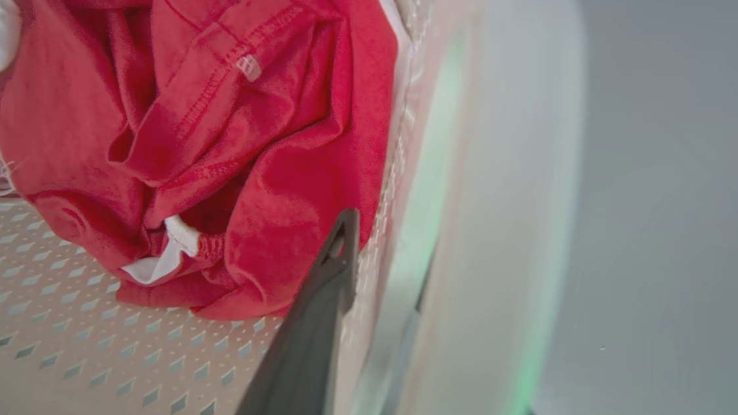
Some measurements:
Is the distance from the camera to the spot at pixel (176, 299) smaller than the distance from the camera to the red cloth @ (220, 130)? Nope
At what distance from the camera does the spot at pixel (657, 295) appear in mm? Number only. 186
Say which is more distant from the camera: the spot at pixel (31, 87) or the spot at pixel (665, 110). spot at pixel (665, 110)
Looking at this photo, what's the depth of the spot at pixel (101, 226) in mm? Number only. 157
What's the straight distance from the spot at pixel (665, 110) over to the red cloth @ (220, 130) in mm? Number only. 218
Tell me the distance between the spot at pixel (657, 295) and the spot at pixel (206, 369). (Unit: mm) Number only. 250
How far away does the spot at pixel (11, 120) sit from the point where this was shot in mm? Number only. 140
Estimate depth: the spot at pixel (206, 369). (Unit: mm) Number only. 154
